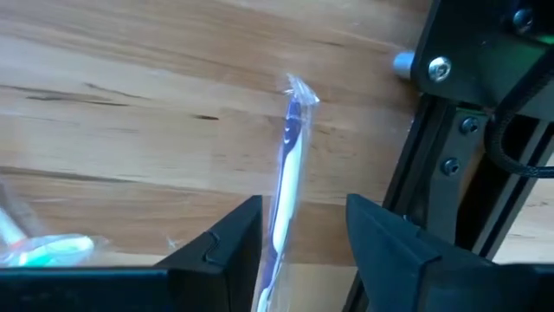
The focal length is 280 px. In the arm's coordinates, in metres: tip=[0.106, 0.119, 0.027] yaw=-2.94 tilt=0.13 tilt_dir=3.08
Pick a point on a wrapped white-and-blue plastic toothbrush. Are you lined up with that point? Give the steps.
Wrapped white-and-blue plastic toothbrush: at (286, 181)
Going straight down, the gripper lands at: (294, 165)
Error right in the image ≈ -0.004 m
Error up in the image ≈ -0.008 m
Image right, in the arm's axes = (cos(yaw), sin(yaw)) = (cos(-2.94), sin(-2.94)) = (-0.980, -0.200)
Image up, in the arm's axes = (-sin(yaw), cos(yaw)) = (0.200, -0.980)
Move = error right * image right + error up * image up = -0.004 * (-0.980, -0.200) + (-0.008) * (0.200, -0.980) = (0.002, 0.009) m
Target = tip + move = (0.106, 0.119) + (0.002, 0.009) = (0.108, 0.128) m
Distance to move = sqrt(0.002^2 + 0.009^2) = 0.009 m
Lined up (within 0.02 m)? 0.009 < 0.02, so yes
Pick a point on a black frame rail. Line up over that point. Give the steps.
Black frame rail: at (450, 130)
Going straight down, the gripper lands at: (294, 165)
Error right in the image ≈ 0.062 m
Error up in the image ≈ 0.025 m
Image right, in the arm's axes = (cos(yaw), sin(yaw)) = (cos(-2.94), sin(-2.94)) = (-0.980, -0.200)
Image up, in the arm's axes = (-sin(yaw), cos(yaw)) = (0.200, -0.980)
Move = error right * image right + error up * image up = 0.062 * (-0.980, -0.200) + 0.025 * (0.200, -0.980) = (-0.056, -0.037) m
Target = tip + move = (0.106, 0.119) + (-0.056, -0.037) = (0.050, 0.082) m
Distance to move = sqrt((-0.056)^2 + (-0.037)^2) = 0.067 m
Lined up to begin with (within 0.02 m)? 0.067 >= 0.02, so no
